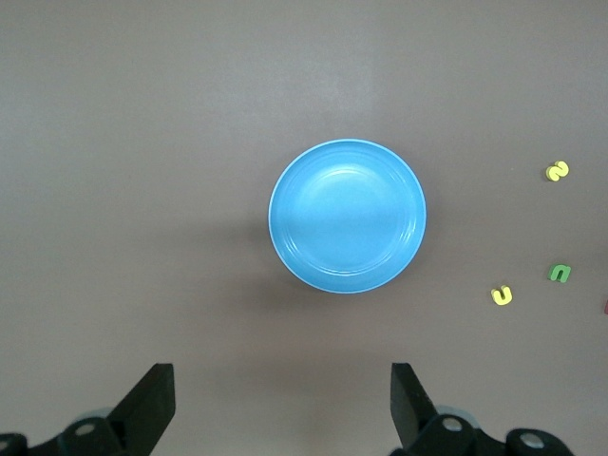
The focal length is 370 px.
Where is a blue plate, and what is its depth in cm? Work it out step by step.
Position in the image: (347, 213)
Endpoints: (269, 216), (426, 216)
Apparent span = 426 - 269 = 157 px
Physical span ≈ 19.6 cm
Depth = focal length * physical span / apparent span = 370 * 19.6 / 157 = 46.2 cm
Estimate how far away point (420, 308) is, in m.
0.512
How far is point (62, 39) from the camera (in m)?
0.433
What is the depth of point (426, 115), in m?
0.458
